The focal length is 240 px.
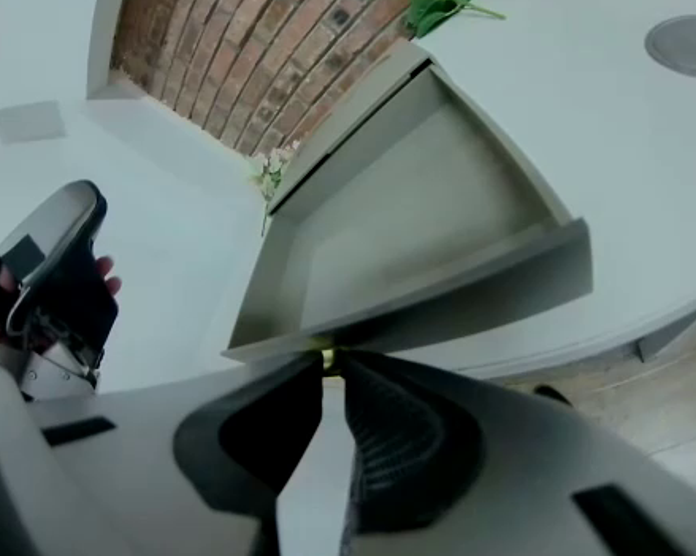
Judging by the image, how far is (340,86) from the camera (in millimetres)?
461

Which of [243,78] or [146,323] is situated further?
[146,323]

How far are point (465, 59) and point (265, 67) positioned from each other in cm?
50.2

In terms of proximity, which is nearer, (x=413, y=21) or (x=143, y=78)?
(x=413, y=21)

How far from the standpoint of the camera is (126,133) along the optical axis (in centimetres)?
42.7

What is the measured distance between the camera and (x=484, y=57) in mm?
152

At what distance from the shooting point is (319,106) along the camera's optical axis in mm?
511

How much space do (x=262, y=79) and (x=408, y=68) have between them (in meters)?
0.537

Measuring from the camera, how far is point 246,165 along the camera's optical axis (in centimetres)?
67.8

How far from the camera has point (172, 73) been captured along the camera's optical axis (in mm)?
418

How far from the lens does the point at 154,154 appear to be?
0.483 metres

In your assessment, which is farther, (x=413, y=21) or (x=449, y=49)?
(x=413, y=21)

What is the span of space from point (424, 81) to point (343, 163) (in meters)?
0.094

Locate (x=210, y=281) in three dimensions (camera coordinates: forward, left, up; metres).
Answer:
(0.675, 0.421, -0.021)

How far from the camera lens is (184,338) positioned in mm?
589

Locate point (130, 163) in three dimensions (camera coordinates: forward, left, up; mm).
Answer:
(476, 620, 297)

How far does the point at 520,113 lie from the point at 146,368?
0.812 meters

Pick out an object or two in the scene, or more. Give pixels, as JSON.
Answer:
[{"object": "knob", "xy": [327, 358]}, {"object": "open tray", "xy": [403, 203]}]
